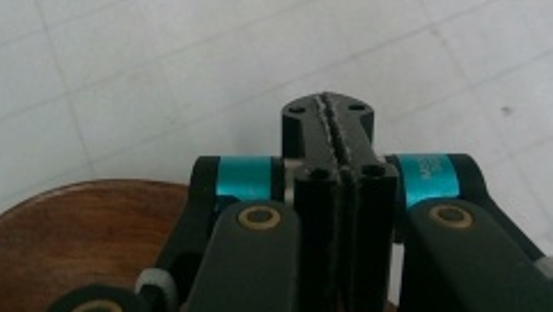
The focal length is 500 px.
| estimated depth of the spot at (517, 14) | 0.131 m |
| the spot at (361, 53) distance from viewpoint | 0.127 m |
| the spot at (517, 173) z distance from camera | 0.122 m |
